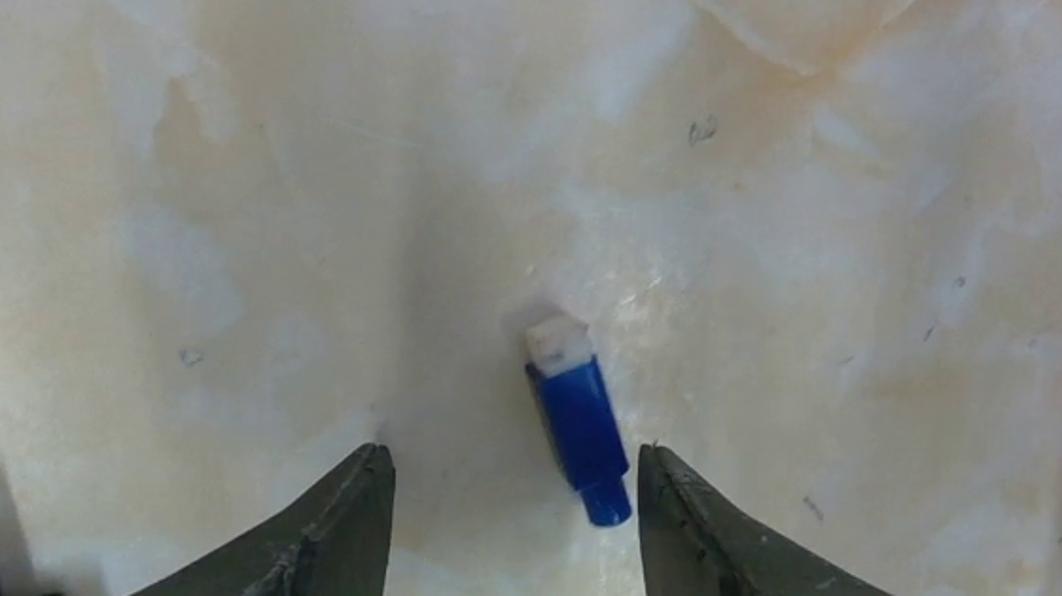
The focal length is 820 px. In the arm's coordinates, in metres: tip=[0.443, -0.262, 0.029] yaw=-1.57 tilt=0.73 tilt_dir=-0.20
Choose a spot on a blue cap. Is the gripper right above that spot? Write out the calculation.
Blue cap: pixel (608, 504)
Where the gripper would land: (505, 453)
Error right in the picture ≈ 0.018 m
Error up in the picture ≈ -0.009 m
Picture right, in the arm's axes = (cos(yaw), sin(yaw)) = (cos(-1.57), sin(-1.57)) = (0.001, -1.000)
Picture up, in the arm's axes = (-sin(yaw), cos(yaw)) = (1.000, 0.001)
Move = error right × picture right + error up × picture up = 0.018 × (0.001, -1.000) + (-0.009) × (1.000, 0.001) = (-0.009, -0.018) m
Goal = tip + move = (0.443, -0.262) + (-0.009, -0.018) = (0.434, -0.280) m
Distance to move = √((-0.009)² + (-0.018)²) = 0.02012 m
Lined up (within 0.02 m)? 0.02012 ≥ 0.02, so no
